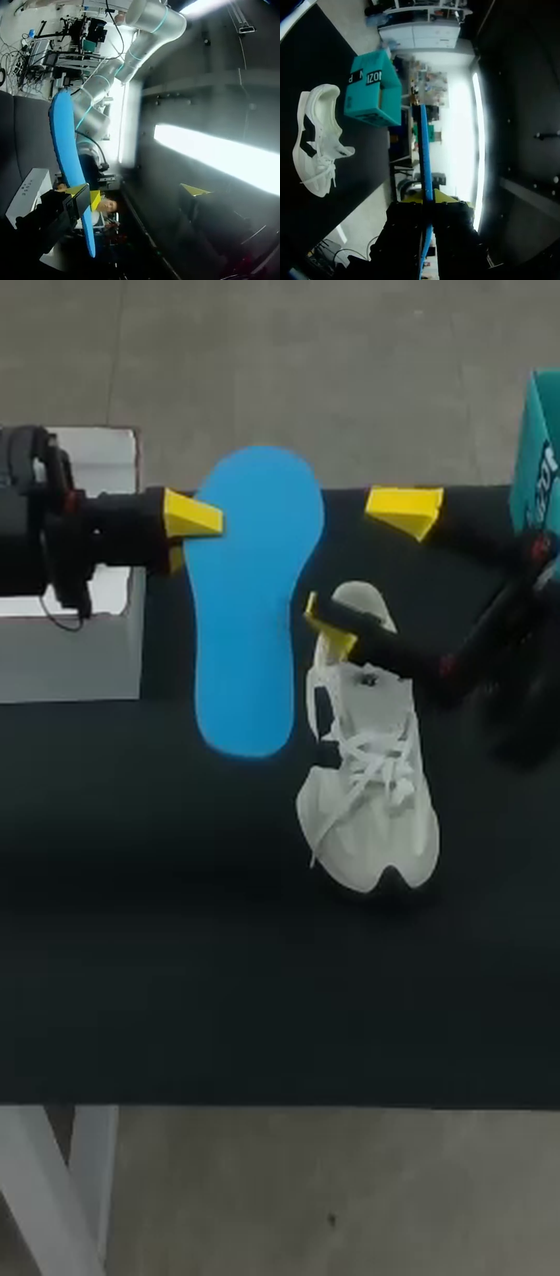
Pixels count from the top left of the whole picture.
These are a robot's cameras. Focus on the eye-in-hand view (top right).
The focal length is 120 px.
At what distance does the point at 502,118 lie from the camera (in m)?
2.780

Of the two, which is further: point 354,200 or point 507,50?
point 507,50

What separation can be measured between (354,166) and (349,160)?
0.050m

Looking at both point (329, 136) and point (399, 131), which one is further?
point (399, 131)

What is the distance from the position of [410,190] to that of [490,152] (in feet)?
10.375

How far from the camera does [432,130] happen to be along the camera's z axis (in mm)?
2850

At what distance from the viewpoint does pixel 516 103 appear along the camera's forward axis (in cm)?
218.6

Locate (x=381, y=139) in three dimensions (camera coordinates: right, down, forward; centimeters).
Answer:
(-27.8, -0.7, 85.1)

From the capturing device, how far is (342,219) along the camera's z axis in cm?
32.4

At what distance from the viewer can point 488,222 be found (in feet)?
9.133

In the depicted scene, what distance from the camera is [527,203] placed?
66.27 inches

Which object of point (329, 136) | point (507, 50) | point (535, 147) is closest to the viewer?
point (329, 136)

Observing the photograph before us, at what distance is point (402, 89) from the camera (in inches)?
119.00

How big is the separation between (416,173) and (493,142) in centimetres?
216.9

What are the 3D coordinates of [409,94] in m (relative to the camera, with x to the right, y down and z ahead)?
(-0.265, -1.071, 2.743)

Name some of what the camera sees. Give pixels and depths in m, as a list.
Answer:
- insole (425,151): 0.109 m

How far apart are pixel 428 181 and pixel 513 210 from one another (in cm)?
363.1

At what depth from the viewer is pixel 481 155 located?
2889 millimetres
